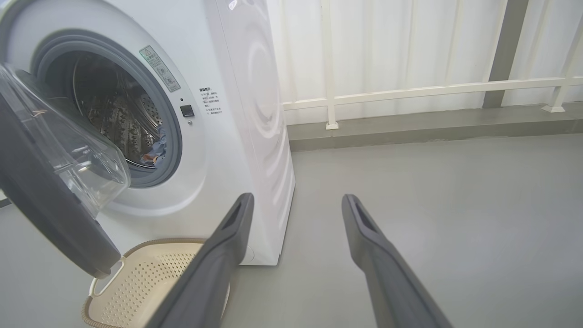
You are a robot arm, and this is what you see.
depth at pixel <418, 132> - 1153 millimeters
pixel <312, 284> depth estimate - 594 millimeters
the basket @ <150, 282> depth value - 642 millimeters
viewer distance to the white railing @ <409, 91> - 1200 millimeters
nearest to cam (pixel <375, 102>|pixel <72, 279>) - pixel <72, 279>
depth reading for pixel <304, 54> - 1222 millimeters
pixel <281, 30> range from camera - 1178 millimeters
